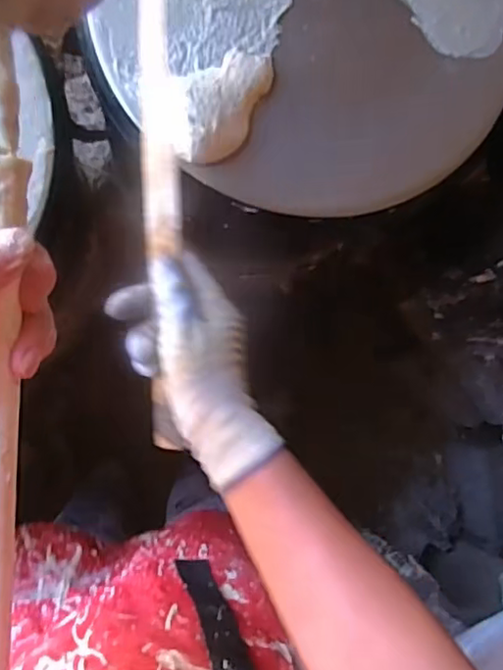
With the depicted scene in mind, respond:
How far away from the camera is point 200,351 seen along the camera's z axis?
400mm

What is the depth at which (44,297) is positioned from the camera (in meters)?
0.30

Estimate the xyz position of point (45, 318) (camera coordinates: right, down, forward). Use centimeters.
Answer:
(-9.9, -0.7, 29.7)

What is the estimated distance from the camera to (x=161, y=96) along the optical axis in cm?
44.5

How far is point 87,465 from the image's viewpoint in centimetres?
122.6

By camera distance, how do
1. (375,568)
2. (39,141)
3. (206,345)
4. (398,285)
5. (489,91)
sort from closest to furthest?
(375,568)
(206,345)
(39,141)
(489,91)
(398,285)

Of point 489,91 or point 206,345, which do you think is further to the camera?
point 489,91

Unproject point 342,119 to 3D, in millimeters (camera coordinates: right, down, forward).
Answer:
(74, -175, 516)

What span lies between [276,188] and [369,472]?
98.5 cm

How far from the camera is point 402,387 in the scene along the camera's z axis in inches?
51.50

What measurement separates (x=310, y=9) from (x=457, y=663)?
1.597 ft

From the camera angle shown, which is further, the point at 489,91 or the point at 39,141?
the point at 489,91

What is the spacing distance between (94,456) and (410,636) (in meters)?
0.99

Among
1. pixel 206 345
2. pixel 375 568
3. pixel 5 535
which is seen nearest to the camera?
pixel 5 535

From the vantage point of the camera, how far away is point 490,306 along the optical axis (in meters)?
0.76

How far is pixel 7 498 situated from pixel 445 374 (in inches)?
38.35

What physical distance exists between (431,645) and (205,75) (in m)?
0.43

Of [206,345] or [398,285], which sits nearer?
[206,345]

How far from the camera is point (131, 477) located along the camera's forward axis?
4.157ft

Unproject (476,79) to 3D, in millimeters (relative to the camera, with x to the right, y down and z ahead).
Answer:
(192, -217, 544)

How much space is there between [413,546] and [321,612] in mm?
1008

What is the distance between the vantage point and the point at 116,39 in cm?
50.2

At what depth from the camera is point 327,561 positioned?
1.180 ft
